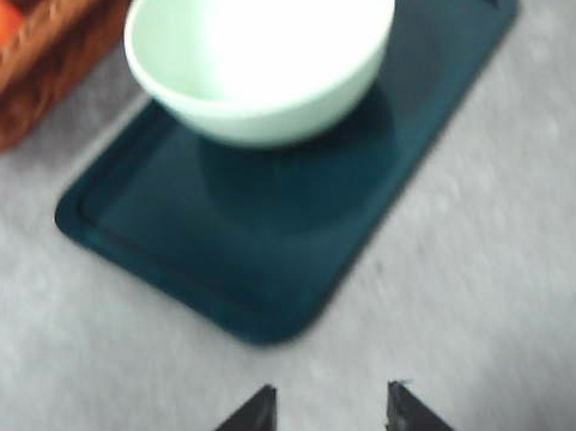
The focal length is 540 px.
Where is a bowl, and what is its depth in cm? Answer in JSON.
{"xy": [260, 66], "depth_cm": 31.5}
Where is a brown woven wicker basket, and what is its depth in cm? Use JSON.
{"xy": [68, 32], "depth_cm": 31.3}
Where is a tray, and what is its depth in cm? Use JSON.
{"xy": [243, 234], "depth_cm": 27.9}
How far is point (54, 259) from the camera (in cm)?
29.3
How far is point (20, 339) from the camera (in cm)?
27.4
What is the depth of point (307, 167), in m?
0.29
